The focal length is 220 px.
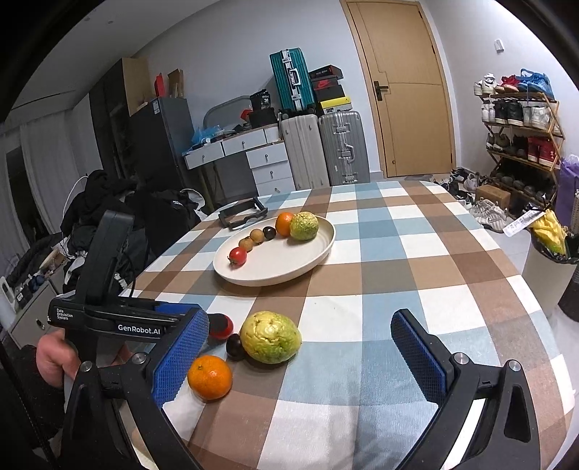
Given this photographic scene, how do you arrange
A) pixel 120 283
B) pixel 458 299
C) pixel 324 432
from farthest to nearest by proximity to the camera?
pixel 120 283, pixel 458 299, pixel 324 432

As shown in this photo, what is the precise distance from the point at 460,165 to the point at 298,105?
193.5 cm

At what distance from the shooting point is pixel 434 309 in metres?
0.194

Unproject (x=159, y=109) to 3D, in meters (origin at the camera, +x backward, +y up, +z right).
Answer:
(-1.501, 1.370, -1.362)

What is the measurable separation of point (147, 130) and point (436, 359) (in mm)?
2581

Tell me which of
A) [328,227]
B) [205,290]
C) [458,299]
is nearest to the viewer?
[458,299]

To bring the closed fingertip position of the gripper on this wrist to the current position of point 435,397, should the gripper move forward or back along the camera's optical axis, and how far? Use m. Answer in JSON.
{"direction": "back", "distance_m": 0.071}

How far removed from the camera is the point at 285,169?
5.987ft

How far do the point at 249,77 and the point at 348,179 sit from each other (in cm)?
153.2

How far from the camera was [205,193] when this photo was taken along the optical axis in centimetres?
221.2

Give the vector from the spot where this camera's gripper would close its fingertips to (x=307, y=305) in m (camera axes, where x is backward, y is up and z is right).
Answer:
(-0.117, -0.026, 0.007)

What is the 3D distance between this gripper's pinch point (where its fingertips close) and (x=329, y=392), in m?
0.084

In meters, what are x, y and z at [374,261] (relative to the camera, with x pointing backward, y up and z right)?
(-0.289, -0.015, 0.100)

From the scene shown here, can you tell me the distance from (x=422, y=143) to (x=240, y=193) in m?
2.125

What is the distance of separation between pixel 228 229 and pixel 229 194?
2.111 metres

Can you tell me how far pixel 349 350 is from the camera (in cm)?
18.4

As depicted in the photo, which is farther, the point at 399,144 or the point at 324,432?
the point at 399,144

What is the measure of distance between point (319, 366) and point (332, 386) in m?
0.024

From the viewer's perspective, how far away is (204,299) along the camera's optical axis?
29.4 cm

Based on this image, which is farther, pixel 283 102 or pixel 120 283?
pixel 283 102

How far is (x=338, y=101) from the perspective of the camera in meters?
1.554

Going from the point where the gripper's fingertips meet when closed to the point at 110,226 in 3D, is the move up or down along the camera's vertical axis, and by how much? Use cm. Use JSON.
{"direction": "up", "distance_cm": 5.6}

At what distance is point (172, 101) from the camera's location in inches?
64.25

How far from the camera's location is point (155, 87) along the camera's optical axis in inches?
63.75

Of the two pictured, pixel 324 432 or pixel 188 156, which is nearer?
pixel 324 432

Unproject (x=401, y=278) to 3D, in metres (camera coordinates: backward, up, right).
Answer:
(-0.248, -0.034, 0.123)

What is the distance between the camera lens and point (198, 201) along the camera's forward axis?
1.120 metres
